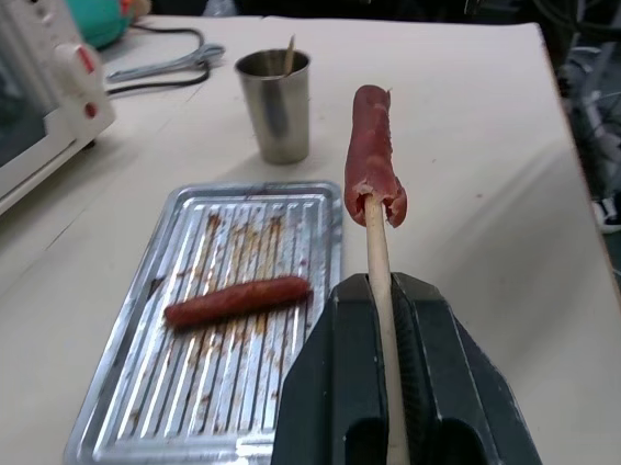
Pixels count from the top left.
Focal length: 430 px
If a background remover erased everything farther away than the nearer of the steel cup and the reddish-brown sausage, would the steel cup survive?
No.
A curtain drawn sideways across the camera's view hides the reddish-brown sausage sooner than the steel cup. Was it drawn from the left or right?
Right.
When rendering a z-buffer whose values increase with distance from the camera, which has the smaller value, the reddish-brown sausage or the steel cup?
The reddish-brown sausage.
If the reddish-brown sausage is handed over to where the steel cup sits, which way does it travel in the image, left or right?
Left.
